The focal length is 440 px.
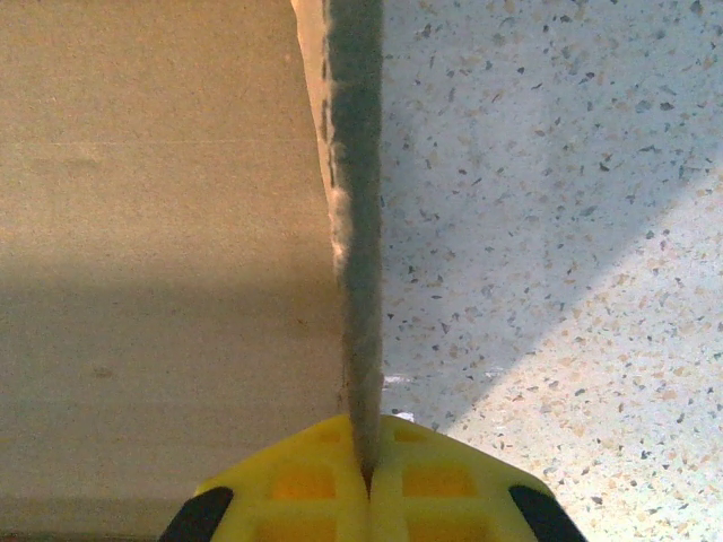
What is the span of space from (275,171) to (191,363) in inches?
2.46

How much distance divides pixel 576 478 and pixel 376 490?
121 mm

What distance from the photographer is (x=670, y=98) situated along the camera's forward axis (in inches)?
4.74

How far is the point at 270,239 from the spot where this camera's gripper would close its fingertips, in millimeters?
59

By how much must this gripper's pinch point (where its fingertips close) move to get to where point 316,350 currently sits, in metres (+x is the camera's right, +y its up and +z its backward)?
(-0.015, 0.013, -0.037)

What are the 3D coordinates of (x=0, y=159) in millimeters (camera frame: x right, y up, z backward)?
(-96, 31, -116)

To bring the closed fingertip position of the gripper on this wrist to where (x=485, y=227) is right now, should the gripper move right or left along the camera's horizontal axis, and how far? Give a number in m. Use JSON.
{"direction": "right", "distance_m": 0.034}

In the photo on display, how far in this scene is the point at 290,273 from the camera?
124 mm

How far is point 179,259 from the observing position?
123 mm

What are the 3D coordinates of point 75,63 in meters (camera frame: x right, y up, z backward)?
(-0.072, 0.053, -0.110)

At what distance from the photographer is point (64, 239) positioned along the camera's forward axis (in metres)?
0.12

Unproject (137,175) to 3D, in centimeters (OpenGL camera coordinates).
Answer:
(-6.0, 2.7, -11.7)

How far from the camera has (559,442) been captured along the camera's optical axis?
0.484 ft

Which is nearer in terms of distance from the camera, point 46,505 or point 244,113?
point 244,113

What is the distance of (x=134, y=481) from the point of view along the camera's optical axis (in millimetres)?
144

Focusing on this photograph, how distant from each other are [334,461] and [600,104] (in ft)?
0.38

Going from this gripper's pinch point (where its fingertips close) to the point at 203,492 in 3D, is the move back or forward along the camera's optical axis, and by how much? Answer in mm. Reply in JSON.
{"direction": "back", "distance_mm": 30}

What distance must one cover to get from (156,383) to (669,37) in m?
0.17

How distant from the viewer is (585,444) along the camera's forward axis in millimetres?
148

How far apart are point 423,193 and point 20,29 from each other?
0.11 m

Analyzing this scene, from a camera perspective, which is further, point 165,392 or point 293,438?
point 165,392

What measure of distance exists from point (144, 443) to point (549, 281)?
0.14 meters

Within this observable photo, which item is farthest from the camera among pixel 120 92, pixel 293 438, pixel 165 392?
pixel 165 392

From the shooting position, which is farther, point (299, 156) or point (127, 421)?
point (127, 421)

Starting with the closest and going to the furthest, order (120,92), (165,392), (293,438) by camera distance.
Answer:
(293,438), (120,92), (165,392)

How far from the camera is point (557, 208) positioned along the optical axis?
12.8cm

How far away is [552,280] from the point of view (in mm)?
133
